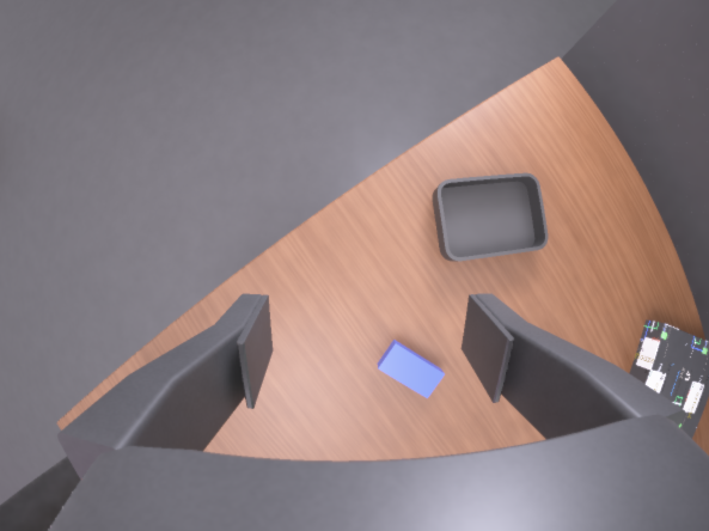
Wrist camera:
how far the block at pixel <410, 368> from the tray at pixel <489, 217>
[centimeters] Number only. 19.4
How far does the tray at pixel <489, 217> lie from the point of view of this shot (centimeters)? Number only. 38.9
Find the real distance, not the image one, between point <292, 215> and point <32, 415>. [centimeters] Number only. 172.5
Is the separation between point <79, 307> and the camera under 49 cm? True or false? false
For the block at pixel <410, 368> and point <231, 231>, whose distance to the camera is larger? point <231, 231>
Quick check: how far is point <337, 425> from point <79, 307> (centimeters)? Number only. 136.0
